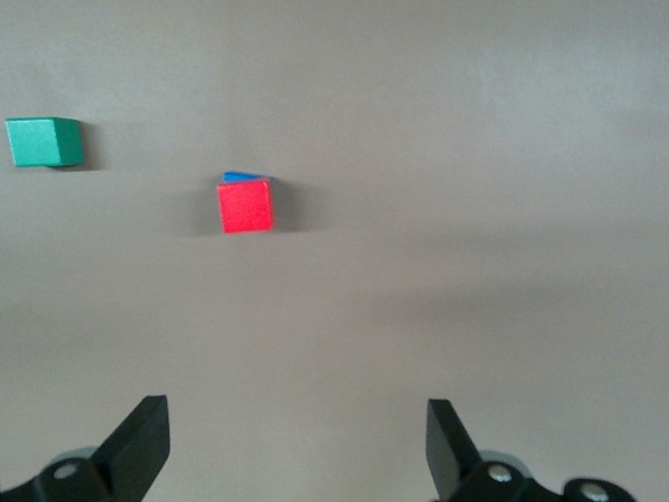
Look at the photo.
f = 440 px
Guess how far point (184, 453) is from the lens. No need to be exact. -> About 23in
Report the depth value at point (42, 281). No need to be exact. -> About 21in
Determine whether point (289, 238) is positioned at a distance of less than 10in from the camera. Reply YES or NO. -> NO
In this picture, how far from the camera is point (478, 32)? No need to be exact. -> About 20in
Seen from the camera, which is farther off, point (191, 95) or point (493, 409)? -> Point (493, 409)
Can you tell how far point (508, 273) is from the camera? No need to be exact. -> About 22in
